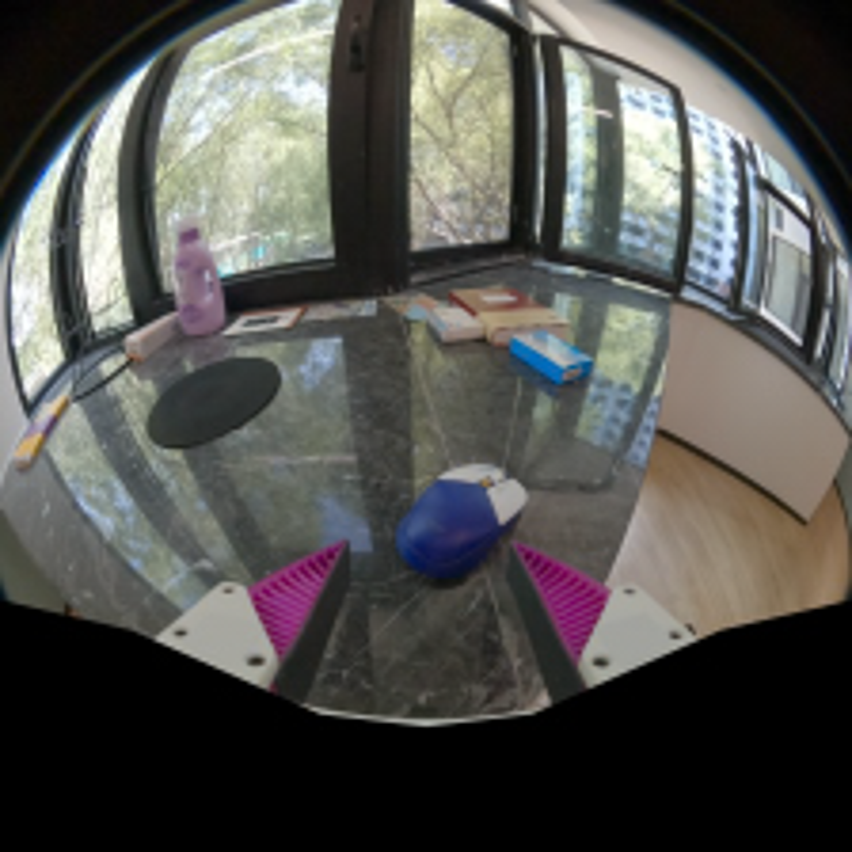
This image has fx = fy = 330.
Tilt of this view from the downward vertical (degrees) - 51 degrees
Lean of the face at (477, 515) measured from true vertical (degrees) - 69 degrees
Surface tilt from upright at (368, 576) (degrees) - 90 degrees
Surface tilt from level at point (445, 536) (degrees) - 30 degrees
